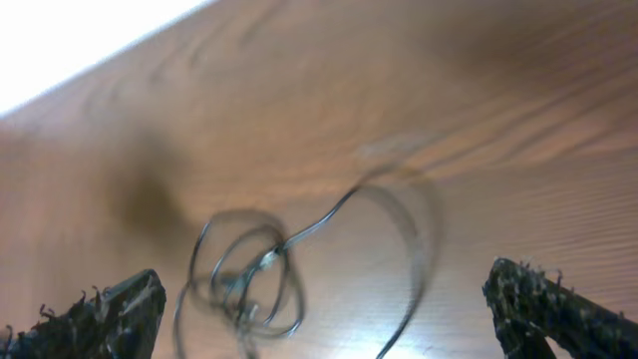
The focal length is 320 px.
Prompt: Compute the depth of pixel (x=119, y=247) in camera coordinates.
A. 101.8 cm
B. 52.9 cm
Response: B. 52.9 cm

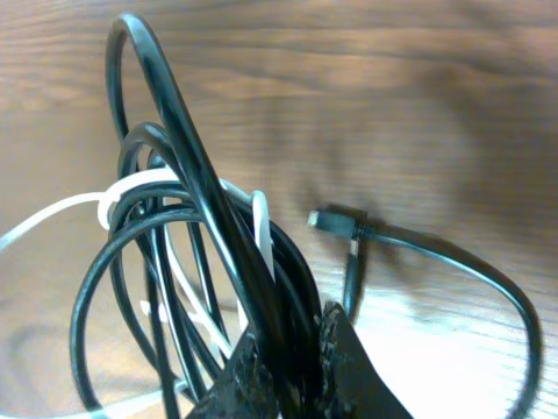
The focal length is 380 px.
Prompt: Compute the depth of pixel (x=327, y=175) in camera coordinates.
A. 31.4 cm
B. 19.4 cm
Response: B. 19.4 cm

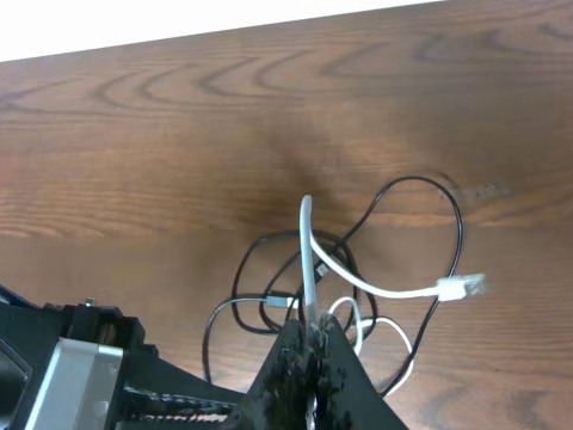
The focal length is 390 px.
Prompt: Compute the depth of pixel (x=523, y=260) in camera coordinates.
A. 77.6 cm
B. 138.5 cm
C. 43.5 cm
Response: C. 43.5 cm

